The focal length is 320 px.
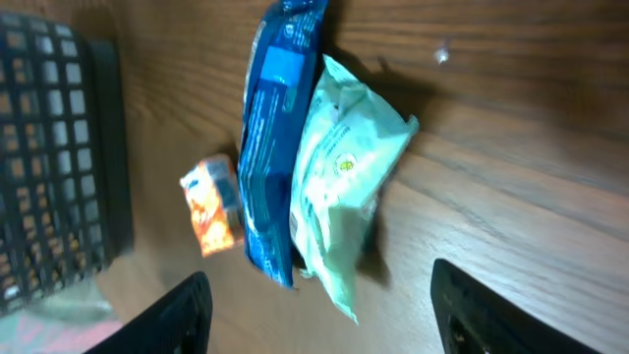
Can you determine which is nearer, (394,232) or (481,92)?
(481,92)

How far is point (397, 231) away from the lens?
0.175 meters

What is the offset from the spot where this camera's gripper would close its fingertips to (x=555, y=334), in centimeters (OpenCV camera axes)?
(4.4, -0.6, -3.8)

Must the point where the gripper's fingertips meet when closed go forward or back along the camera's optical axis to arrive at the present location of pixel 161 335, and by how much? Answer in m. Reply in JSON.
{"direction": "back", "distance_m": 0.029}

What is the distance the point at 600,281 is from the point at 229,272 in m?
0.274

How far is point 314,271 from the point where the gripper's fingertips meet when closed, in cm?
9.3

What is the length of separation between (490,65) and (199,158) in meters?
0.255

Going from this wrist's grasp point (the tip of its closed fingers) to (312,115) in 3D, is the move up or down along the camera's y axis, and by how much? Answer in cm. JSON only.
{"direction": "up", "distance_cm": 6.6}

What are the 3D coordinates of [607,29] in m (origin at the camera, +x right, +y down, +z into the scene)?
(0.099, -0.049, 0.106)

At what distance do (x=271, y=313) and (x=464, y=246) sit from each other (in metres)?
0.182

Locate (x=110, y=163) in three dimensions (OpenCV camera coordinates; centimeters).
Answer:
(-27.4, -1.6, 43.2)

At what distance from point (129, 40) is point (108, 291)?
0.560 meters

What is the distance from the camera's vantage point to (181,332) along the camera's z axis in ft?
0.245

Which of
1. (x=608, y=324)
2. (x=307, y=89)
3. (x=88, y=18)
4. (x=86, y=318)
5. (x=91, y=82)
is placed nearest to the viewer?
(x=608, y=324)

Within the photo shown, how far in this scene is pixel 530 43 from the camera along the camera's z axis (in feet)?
0.397

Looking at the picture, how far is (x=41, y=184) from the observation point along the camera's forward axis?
0.374 metres

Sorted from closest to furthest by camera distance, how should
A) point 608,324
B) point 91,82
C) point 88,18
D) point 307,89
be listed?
1. point 608,324
2. point 307,89
3. point 91,82
4. point 88,18

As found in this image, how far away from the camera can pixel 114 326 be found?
0.923 m

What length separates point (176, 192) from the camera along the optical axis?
355 mm

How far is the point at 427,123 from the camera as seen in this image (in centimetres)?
15.3

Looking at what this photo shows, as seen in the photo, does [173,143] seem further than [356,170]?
Yes

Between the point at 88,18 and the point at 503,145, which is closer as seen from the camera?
the point at 503,145

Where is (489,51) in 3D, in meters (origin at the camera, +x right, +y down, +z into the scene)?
(0.073, -0.051, 0.130)

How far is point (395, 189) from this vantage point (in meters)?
0.171

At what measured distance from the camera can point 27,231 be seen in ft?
1.235

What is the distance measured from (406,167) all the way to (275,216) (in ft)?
0.278

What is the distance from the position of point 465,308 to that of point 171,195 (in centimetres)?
35.4
